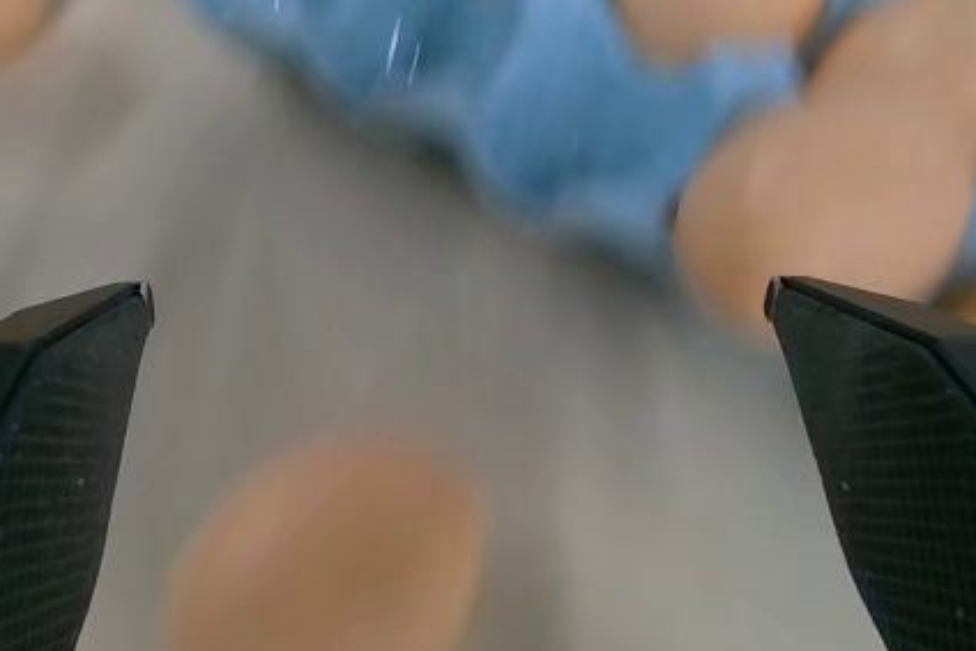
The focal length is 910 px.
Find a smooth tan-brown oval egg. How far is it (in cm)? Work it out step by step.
Location: (848, 192)
Endpoints: (675, 253), (972, 171)
Apparent size = sqrt((972 - 675)**2 + (253 - 171)**2) = 308 px
Real size ~ 5.1 cm
Distance from the camera = focal length * real size / apparent size = 910 * 5.1 / 308 = 15.1 cm
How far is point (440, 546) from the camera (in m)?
0.124
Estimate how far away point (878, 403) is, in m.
0.080
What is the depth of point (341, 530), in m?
0.121
